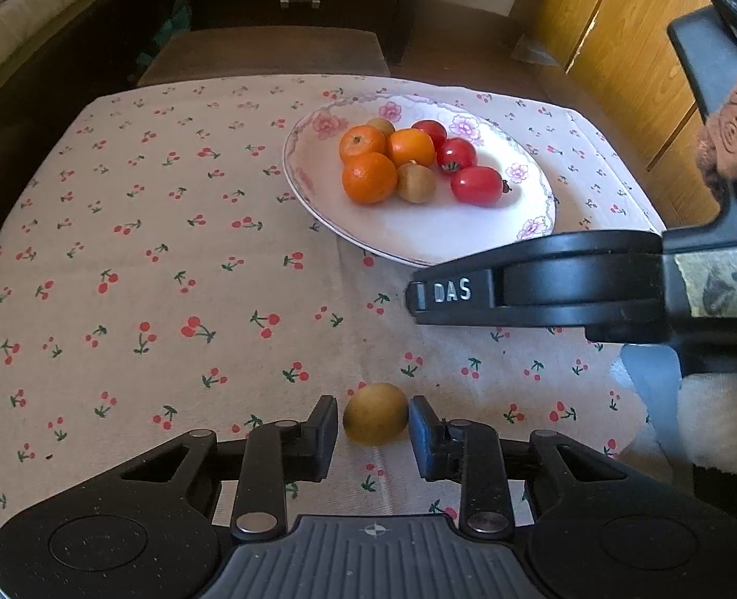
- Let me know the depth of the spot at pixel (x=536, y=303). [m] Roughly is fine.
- About 0.09 m
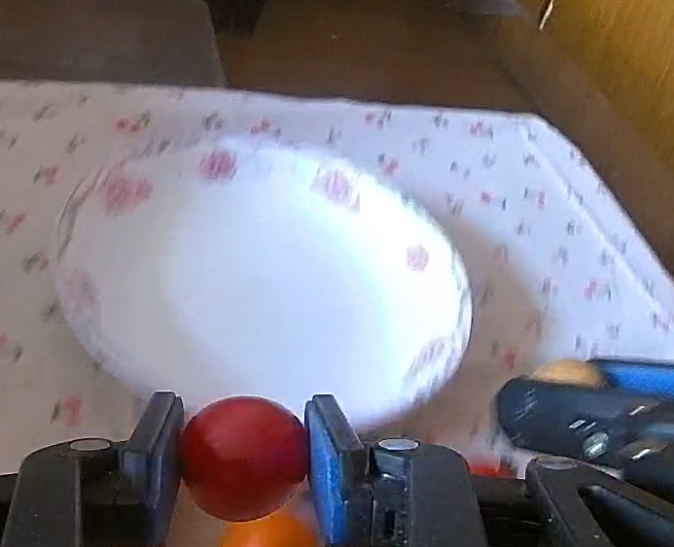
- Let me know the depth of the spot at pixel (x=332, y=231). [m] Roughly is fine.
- About 0.38 m
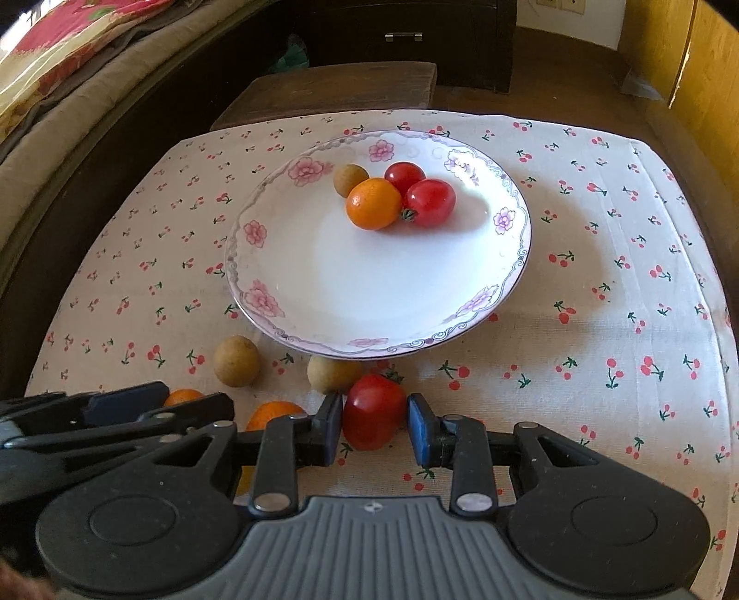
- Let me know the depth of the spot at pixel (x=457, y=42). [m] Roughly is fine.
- About 0.62 m
